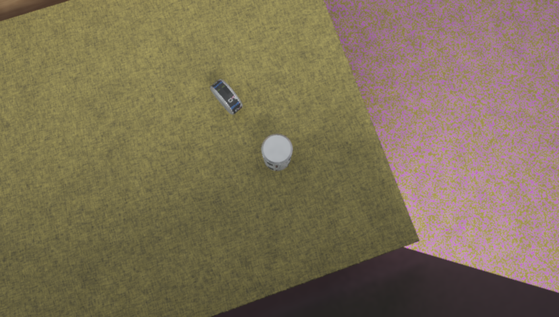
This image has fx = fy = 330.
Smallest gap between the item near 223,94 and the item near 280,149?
0.11 metres
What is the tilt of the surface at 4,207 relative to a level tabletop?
0°
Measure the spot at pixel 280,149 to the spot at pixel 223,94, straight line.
0.19 metres
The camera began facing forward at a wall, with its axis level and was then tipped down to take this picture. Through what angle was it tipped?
81°
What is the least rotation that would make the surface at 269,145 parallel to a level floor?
0°
